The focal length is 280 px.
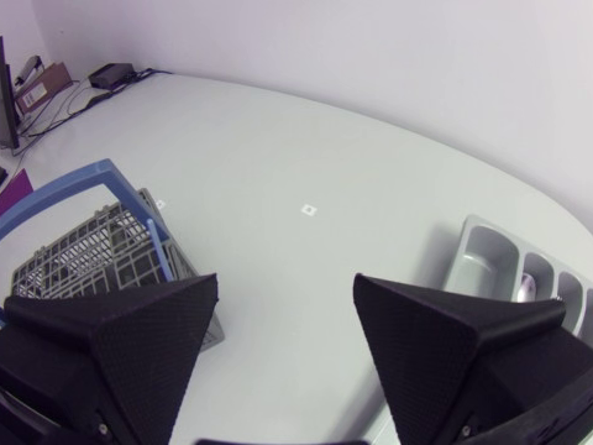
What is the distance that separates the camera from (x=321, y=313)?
29.9 centimetres

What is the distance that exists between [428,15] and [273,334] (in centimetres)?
50.4

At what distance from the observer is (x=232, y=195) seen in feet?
1.35

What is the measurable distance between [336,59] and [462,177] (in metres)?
0.32

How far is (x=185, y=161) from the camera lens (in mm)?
469

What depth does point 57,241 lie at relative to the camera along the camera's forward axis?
223 millimetres

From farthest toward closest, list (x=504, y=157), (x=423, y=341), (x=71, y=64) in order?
1. (x=71, y=64)
2. (x=504, y=157)
3. (x=423, y=341)

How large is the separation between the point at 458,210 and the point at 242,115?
44.5 cm

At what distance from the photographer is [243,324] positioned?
0.29 m

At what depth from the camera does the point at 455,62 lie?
1.155ft

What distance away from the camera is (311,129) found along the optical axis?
50.0 cm

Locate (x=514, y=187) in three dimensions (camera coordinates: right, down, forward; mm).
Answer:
(391, -57, 389)

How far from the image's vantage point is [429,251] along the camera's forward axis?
33.5 centimetres

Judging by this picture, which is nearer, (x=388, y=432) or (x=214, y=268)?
(x=388, y=432)

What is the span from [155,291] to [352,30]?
518 millimetres

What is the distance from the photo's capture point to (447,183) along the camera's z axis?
0.40 m

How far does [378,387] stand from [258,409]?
123 millimetres

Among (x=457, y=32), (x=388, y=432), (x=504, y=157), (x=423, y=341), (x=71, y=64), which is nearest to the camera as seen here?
(x=423, y=341)

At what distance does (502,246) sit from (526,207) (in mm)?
171

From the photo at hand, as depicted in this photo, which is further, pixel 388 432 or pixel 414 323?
pixel 388 432

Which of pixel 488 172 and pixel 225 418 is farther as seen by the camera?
pixel 488 172

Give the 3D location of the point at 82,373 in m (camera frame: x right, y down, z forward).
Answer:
(-0.037, 0.027, 0.033)

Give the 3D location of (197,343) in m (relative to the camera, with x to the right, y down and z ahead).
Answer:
(-0.035, 0.043, 0.089)
